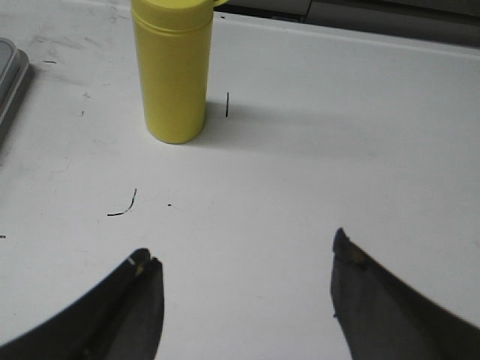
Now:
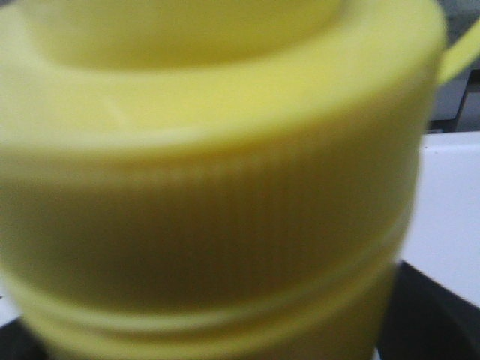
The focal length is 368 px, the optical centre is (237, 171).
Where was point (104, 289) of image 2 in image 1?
on the gripper
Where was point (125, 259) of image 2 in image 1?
on the gripper
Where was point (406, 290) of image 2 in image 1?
on the gripper
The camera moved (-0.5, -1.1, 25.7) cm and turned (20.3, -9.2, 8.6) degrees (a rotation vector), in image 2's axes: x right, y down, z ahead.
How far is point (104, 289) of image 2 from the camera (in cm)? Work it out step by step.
In image 1: it moves with the camera, so can't triangulate
Depth by eye ≈ 9.1 cm
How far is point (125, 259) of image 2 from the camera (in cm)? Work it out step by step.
In image 1: it moves with the camera, so can't triangulate
Depth by eye ≈ 10.4 cm
